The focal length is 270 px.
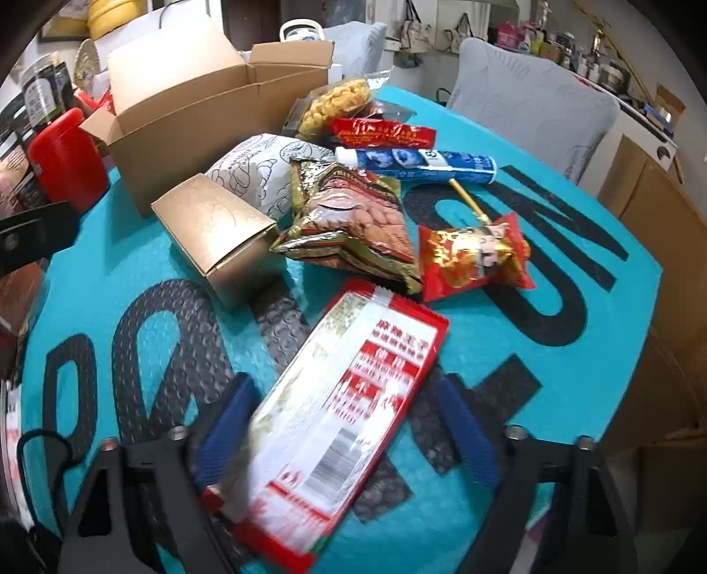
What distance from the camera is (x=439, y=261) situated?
0.431 ft

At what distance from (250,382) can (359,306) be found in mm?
63

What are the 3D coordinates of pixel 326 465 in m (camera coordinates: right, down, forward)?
(-0.008, 0.062, 0.090)

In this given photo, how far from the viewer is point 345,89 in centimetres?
18.8

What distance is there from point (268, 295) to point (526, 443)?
0.14 meters

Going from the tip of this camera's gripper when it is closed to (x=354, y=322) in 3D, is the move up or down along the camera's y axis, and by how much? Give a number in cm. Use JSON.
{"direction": "up", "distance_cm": 2.6}

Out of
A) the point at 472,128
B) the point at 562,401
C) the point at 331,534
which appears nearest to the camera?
the point at 331,534

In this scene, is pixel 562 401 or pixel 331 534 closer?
pixel 331 534

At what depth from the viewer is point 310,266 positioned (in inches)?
6.26

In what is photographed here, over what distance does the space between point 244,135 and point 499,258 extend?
9.61 inches

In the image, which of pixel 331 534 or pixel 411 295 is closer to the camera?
pixel 331 534

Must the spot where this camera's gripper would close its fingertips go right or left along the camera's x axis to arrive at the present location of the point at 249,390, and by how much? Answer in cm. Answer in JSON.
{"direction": "left", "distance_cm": 4.2}

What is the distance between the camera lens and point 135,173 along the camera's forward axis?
6.53 inches

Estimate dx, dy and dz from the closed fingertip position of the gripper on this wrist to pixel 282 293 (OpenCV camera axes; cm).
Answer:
(-3.7, -4.1, 1.9)

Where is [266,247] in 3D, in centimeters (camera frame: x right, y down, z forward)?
(-4.0, -2.6, 12.9)

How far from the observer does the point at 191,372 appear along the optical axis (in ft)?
0.39

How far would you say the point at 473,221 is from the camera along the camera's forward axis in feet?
0.62

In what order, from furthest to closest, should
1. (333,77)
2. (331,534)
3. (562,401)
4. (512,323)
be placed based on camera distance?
1. (333,77)
2. (512,323)
3. (562,401)
4. (331,534)

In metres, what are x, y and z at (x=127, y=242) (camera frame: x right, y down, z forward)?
(-0.199, -0.053, 0.182)

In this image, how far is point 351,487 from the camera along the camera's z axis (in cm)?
8.5

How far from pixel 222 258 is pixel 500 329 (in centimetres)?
14.7

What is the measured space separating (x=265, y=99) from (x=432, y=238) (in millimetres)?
208

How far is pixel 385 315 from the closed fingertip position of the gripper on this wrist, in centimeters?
3.4

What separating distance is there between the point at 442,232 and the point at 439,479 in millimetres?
121

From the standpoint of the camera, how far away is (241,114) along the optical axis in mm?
194

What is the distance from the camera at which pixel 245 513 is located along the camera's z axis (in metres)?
0.08

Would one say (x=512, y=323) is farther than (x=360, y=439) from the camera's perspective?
Yes
